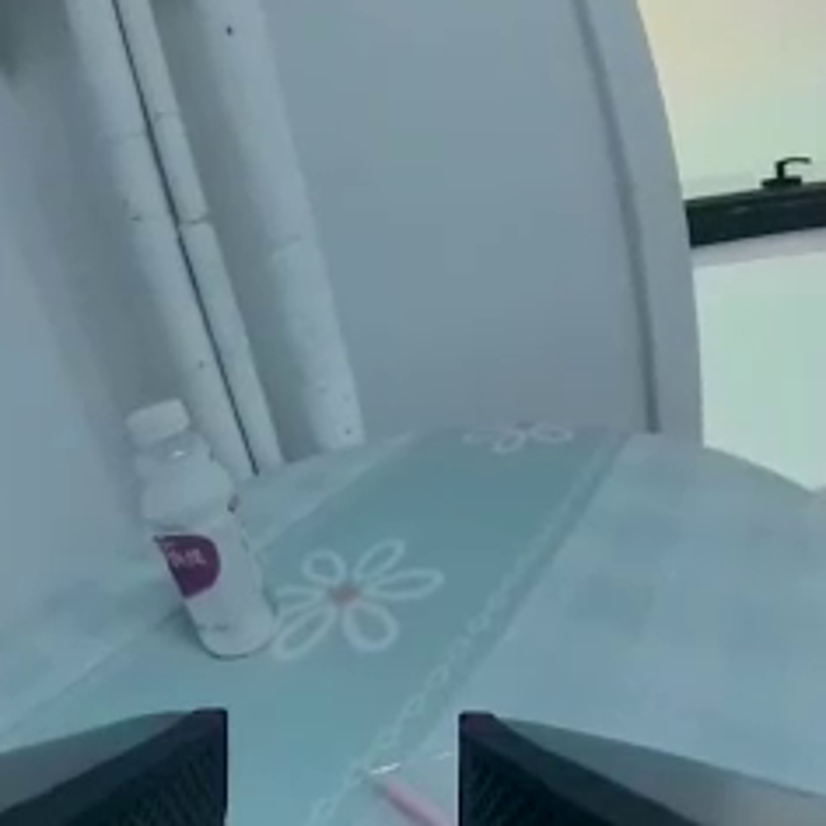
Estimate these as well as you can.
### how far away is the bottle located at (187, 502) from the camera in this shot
approx. 34 centimeters

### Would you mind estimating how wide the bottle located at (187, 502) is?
approx. 6 centimeters

